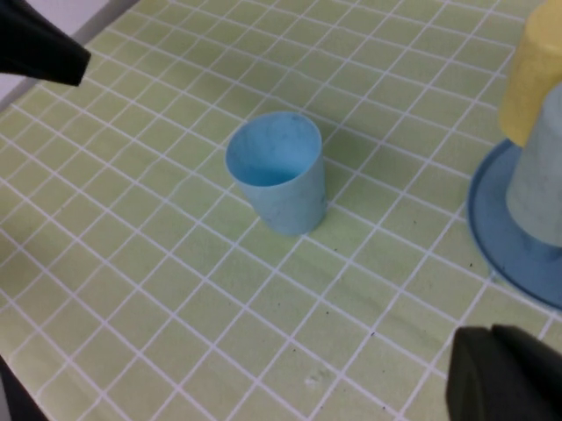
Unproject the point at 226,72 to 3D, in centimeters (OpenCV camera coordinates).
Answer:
(-5.9, -17.7, 64.6)

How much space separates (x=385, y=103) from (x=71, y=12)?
1.490 feet

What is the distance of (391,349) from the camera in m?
0.413

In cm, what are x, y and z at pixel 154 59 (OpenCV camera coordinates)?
(-15.6, -20.8, 69.5)

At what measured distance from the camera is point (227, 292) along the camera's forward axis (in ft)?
1.577

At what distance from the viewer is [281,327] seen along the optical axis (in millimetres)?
449

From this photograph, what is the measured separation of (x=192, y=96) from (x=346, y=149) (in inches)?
8.45

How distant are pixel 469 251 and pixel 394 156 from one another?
0.122 meters

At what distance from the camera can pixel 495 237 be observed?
16.98 inches

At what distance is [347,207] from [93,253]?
26.3 centimetres

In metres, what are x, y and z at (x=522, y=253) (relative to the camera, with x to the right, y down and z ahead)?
(0.193, 0.028, 0.418)

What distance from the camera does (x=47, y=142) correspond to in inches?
26.01

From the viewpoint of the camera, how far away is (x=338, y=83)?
586 mm

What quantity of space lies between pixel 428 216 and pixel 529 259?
88 millimetres

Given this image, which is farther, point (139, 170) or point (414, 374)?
point (139, 170)

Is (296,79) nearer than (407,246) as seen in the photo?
No

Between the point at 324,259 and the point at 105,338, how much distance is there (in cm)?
21.3

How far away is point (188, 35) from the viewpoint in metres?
0.702

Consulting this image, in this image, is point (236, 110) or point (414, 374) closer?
point (414, 374)

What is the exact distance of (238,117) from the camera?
1.965 ft

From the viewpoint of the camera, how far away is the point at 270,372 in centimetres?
43.1
